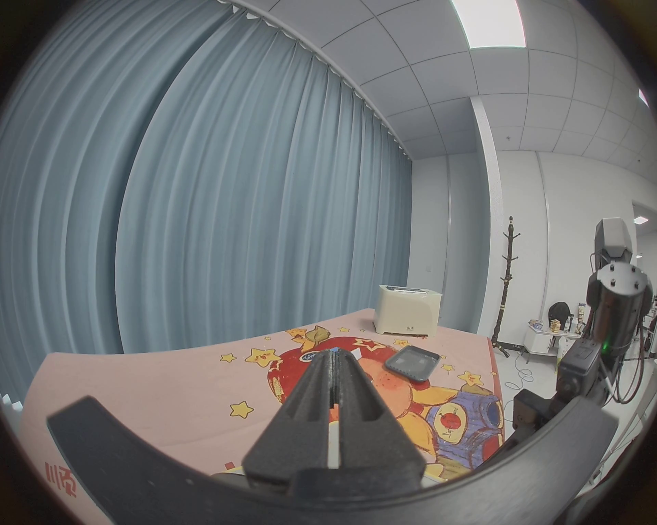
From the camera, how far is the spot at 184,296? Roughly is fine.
73cm or so.
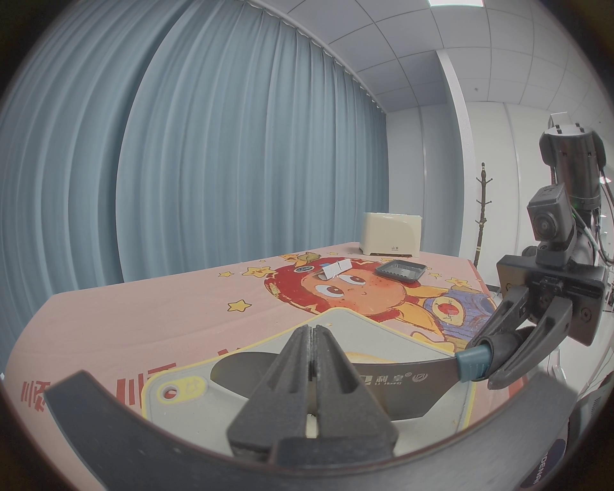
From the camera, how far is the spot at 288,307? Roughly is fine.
25cm or so.
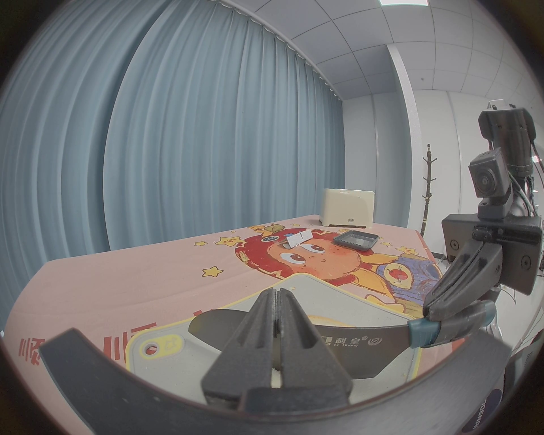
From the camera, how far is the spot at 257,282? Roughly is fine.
22cm or so.
